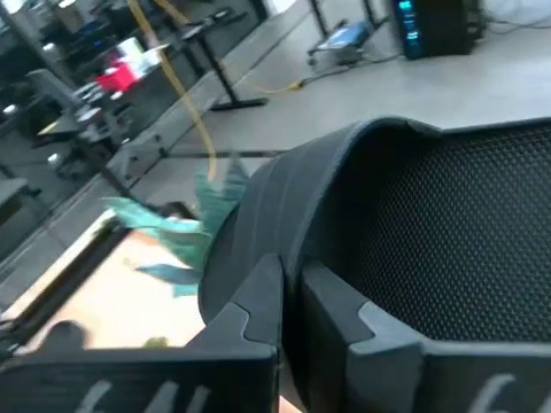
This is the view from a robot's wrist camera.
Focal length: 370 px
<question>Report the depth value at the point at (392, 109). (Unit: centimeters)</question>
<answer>Around 256.8cm</answer>
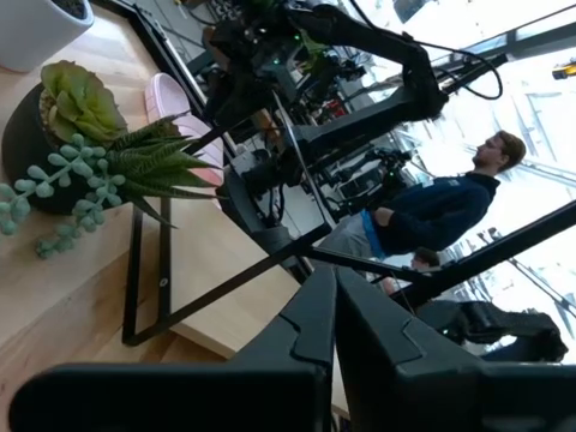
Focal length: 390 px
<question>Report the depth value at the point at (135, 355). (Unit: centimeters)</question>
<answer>Around 30.9cm</answer>
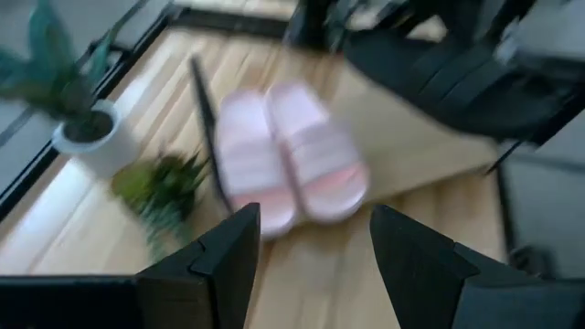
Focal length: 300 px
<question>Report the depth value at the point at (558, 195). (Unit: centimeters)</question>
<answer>Around 47.6cm</answer>
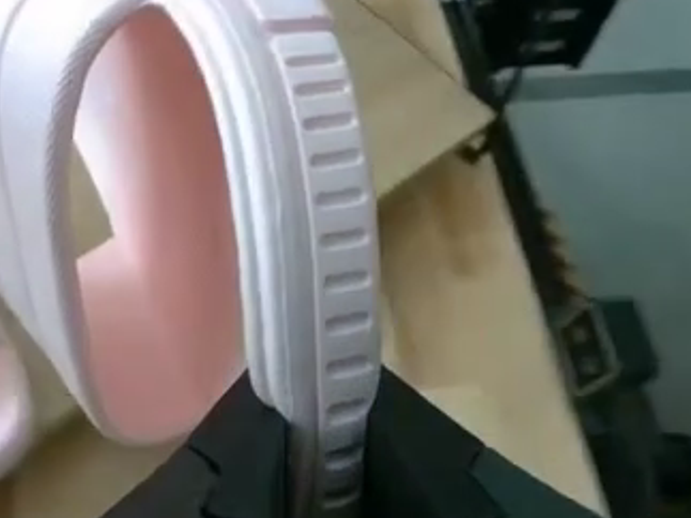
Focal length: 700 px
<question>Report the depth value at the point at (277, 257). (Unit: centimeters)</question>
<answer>Around 8.3cm</answer>
